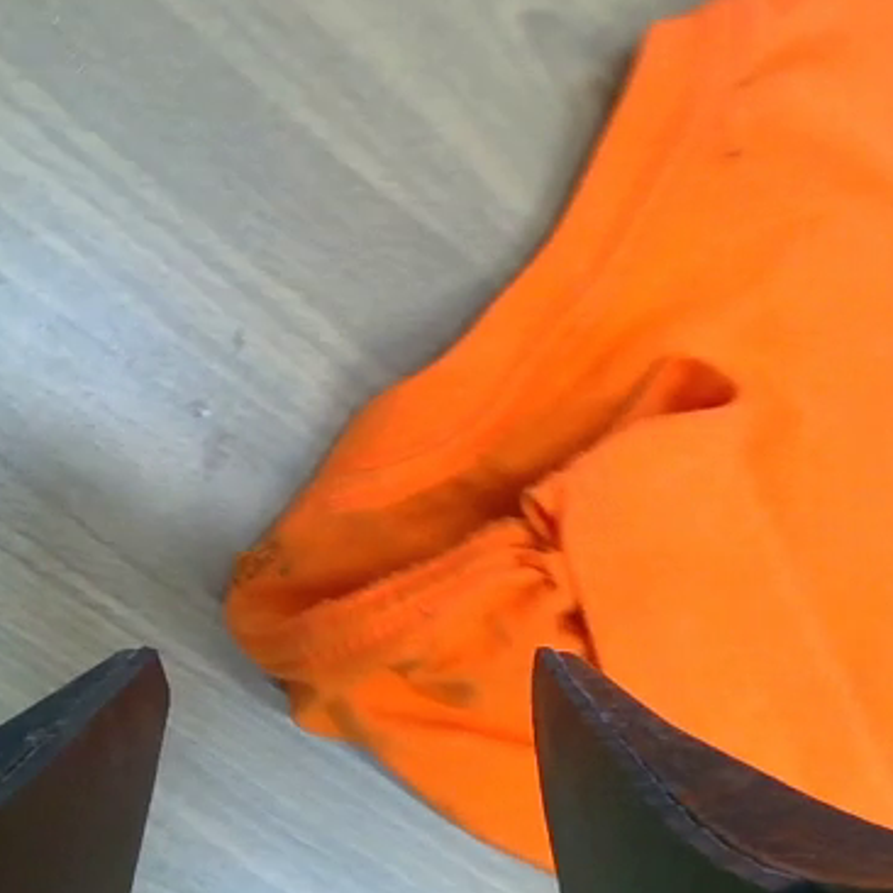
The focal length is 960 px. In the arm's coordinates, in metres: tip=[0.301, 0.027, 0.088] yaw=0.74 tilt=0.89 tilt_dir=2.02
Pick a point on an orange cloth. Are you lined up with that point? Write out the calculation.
Orange cloth: pixel (794, 447)
Where the gripper would land if it went straight down: (260, 624)
Error right in the picture ≈ 0.148 m
Error up in the picture ≈ 0.042 m
Picture right, in the arm's axes = (cos(yaw), sin(yaw)) = (cos(0.74), sin(0.74)) = (0.738, 0.674)
Picture up, in the arm's axes = (-sin(yaw), cos(yaw)) = (-0.674, 0.738)
Move = error right × picture right + error up × picture up = 0.148 × (0.738, 0.674) + 0.042 × (-0.674, 0.738) = (0.081, 0.131) m
Target = tip + move = (0.301, 0.027) + (0.081, 0.131) = (0.382, 0.158) m
Length of the move = √(0.081² + 0.131²) = 0.154 m
Lined up (within 0.02 m)? 0.154 ≥ 0.02, so no
